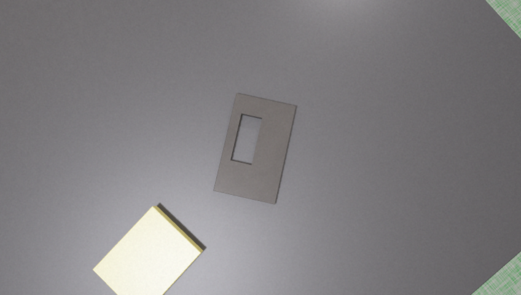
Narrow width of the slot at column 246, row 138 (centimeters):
2.8
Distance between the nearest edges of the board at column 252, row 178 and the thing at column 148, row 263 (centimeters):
6.4
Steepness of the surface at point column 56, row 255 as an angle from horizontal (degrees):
0
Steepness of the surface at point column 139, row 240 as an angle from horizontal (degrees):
0
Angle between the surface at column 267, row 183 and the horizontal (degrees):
0
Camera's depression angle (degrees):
83
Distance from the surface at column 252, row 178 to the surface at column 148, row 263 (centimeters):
16.4
